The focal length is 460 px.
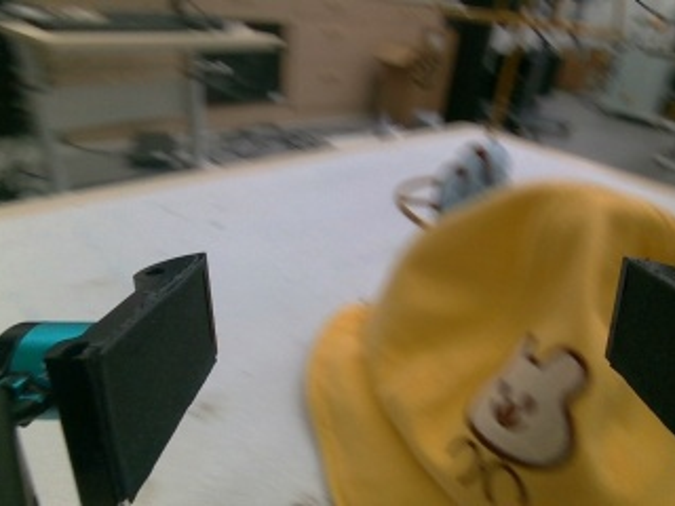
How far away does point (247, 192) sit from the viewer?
0.458 m

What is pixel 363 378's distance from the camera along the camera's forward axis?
0.241 m

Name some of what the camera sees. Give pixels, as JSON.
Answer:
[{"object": "hat", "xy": [530, 348]}]

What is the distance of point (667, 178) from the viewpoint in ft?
9.204

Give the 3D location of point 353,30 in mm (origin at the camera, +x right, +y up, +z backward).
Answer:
(111, 1511, -3096)

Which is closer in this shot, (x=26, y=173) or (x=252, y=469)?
(x=252, y=469)

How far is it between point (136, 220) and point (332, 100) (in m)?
3.057

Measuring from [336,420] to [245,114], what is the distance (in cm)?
295.5

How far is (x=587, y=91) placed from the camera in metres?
4.069

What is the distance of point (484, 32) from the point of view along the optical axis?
3066 millimetres

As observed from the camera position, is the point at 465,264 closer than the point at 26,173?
Yes

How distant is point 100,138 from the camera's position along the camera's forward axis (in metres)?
2.542

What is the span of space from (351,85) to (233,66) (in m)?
0.882

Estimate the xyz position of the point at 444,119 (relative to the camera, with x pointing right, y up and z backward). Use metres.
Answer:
(0.805, 1.009, -3.401)

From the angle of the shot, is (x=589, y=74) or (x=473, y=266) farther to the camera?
(x=589, y=74)

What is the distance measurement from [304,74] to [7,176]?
1814 millimetres

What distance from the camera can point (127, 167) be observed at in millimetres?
2265

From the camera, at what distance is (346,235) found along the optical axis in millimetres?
400
